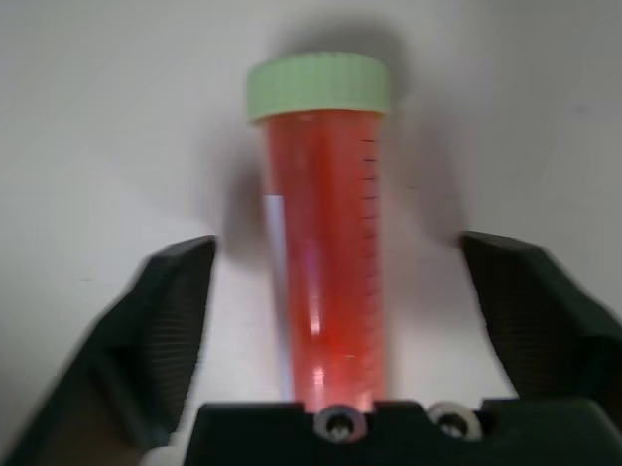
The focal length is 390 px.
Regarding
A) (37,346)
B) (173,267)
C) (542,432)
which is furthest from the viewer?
(37,346)

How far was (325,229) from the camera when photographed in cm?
9.2

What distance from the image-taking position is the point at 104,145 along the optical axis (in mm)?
118

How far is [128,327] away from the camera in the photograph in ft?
0.208

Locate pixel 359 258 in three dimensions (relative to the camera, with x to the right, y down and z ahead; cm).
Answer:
(1.2, 0.6, 9.5)

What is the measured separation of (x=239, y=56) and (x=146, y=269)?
2.61 inches

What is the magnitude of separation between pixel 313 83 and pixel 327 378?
0.070 m

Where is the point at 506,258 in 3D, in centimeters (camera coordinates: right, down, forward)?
(4.2, 0.5, 8.4)

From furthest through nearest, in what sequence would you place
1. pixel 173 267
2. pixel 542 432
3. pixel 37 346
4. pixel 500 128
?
pixel 37 346
pixel 500 128
pixel 173 267
pixel 542 432

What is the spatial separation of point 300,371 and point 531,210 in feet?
0.255

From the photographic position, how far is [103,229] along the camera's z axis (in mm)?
121

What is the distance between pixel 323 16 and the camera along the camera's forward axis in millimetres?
105

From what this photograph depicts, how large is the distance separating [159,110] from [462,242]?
0.312ft

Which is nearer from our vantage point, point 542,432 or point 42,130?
point 542,432

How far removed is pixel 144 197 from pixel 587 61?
131 millimetres

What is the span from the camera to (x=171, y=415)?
0.072m

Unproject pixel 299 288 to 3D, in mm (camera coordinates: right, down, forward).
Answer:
(-3, 13, 96)

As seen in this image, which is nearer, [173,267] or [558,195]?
[173,267]

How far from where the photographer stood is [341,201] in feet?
0.298

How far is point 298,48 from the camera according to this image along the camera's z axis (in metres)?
0.107

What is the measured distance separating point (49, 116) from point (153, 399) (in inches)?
3.92

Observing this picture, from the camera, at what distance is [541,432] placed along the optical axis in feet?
0.165

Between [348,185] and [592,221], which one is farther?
[592,221]
